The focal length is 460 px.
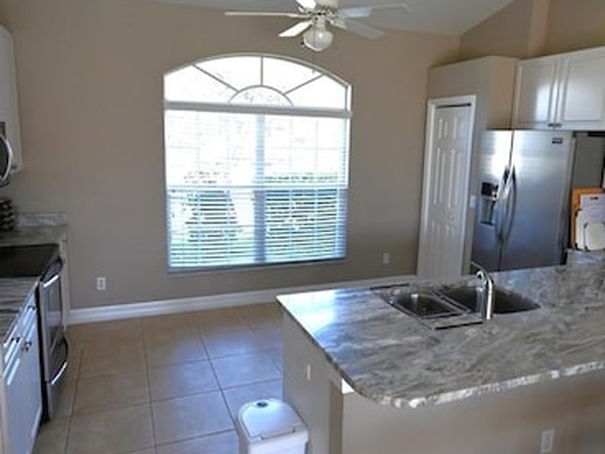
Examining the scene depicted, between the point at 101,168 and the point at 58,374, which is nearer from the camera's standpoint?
the point at 58,374

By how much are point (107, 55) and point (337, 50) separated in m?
2.13

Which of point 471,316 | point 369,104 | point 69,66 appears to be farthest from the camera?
point 369,104

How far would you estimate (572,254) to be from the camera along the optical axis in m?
3.29

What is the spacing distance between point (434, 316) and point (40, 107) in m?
3.50

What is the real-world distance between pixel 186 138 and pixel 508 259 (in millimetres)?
3008

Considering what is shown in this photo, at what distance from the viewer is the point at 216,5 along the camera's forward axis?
13.1ft

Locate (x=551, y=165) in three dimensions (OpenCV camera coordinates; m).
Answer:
(1.84, -0.46, 3.40)

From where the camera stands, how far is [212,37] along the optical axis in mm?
4100

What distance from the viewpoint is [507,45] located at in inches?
173

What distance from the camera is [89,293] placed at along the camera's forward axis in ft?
13.8

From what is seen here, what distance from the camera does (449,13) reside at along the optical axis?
14.6 ft

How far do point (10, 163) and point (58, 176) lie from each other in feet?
3.18

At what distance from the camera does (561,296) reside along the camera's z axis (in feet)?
7.69

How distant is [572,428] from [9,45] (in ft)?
14.4

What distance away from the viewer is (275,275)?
4.81m

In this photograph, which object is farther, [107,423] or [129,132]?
[129,132]

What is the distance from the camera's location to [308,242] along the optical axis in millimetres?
4904

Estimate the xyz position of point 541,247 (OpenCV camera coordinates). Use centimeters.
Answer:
(183, 15, 354)

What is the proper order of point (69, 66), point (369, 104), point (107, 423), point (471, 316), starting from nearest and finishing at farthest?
1. point (471, 316)
2. point (107, 423)
3. point (69, 66)
4. point (369, 104)

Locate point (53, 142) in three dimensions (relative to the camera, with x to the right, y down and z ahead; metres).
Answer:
(-2.08, -0.71, 3.84)

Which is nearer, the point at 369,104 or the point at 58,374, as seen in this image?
the point at 58,374

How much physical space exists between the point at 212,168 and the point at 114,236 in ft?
3.52
